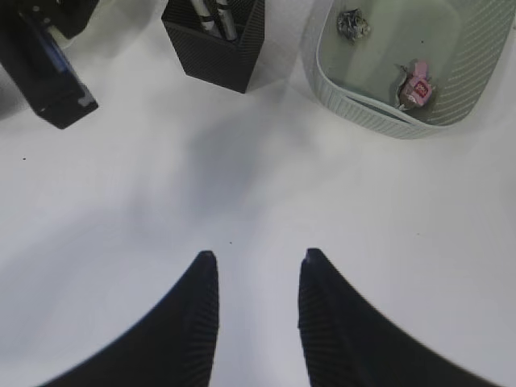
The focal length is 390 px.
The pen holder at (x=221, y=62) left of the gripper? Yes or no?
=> yes
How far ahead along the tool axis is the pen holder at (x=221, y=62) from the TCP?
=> 29.5 cm
